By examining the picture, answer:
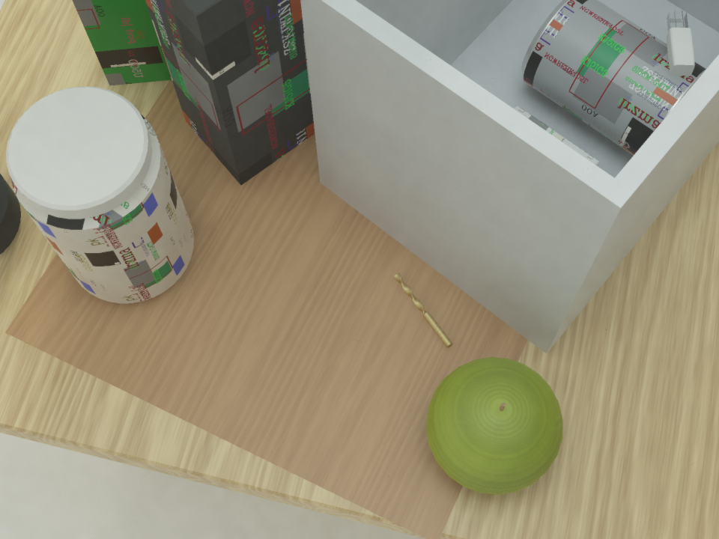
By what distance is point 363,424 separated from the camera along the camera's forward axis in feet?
2.150

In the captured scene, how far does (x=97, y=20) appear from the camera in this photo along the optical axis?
2.248ft

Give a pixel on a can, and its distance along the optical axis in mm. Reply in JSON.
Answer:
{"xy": [605, 71], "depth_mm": 674}

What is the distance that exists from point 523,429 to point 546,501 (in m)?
0.082

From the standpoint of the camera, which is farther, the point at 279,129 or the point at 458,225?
the point at 279,129

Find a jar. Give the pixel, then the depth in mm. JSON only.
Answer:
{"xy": [101, 193], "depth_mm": 561}

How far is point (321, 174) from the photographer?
0.708 meters

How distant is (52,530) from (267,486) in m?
0.721

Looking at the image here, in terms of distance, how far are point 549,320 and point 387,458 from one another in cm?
13.6

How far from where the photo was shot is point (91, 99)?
0.584 metres

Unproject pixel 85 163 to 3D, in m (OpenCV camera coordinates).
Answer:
(-0.154, -0.060, 0.568)

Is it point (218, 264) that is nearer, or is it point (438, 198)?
point (438, 198)

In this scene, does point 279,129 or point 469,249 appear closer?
point 469,249

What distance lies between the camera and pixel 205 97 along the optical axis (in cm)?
64.3

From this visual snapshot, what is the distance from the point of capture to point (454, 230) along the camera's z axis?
621 mm

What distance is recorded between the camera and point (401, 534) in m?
1.249

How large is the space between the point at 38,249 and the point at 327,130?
0.227 metres

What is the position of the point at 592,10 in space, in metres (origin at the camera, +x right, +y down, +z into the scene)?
(0.158, -0.176, 0.686)

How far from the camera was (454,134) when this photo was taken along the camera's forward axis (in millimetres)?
527
